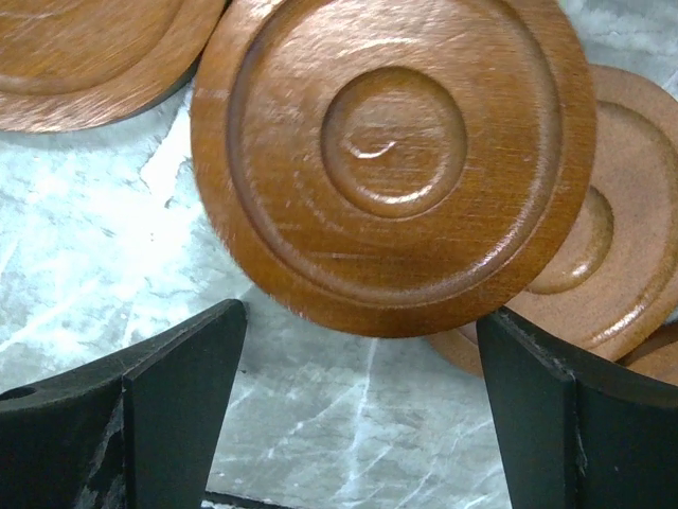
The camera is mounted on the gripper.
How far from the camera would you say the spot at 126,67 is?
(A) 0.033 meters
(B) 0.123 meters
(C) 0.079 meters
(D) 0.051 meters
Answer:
(B) 0.123 meters
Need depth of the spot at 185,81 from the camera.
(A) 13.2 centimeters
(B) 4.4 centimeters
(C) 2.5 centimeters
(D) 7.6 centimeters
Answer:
(A) 13.2 centimeters
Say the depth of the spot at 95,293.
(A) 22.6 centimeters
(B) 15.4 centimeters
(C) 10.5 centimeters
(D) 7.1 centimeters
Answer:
(B) 15.4 centimeters
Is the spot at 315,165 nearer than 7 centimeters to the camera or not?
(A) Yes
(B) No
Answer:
(B) No
